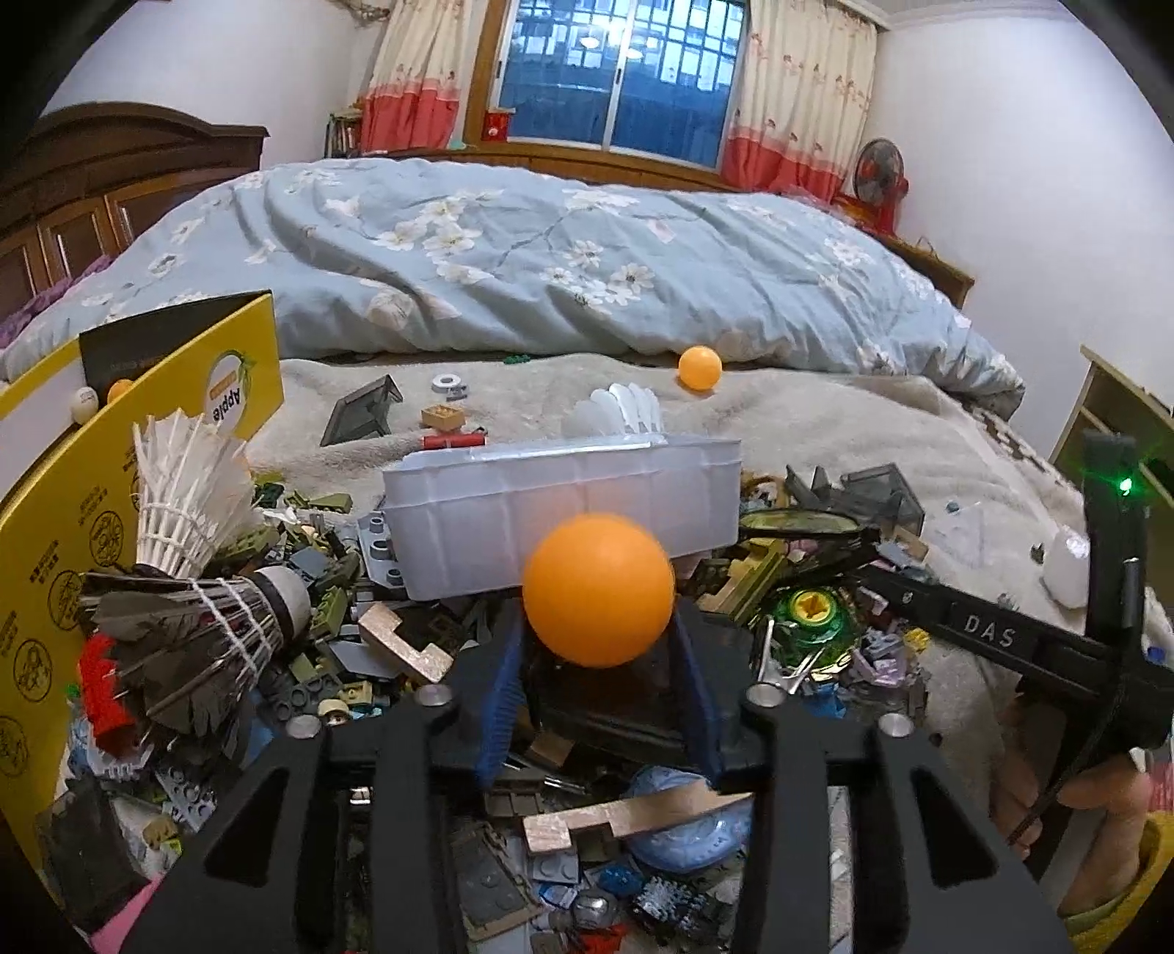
3D distance between the translucent box near (x=557, y=506) and the yellow carton near (x=243, y=381): 10.6 inches
required jaw opening for the orange ball: 1.4 inches
closer: the orange ball or the translucent box: the orange ball
